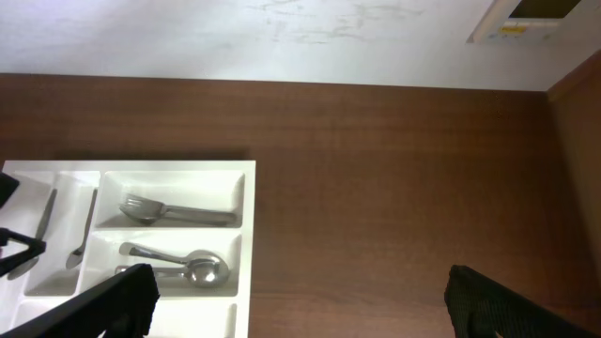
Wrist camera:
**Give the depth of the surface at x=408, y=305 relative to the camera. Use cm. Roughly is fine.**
49 cm.

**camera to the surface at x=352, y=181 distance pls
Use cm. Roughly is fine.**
57 cm.

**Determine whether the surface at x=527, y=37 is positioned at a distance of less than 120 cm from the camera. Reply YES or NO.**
YES.

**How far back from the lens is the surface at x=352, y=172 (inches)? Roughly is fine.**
23 in.

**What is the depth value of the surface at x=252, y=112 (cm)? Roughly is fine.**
62 cm.

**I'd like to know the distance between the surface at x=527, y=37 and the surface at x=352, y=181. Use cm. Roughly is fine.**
37 cm.

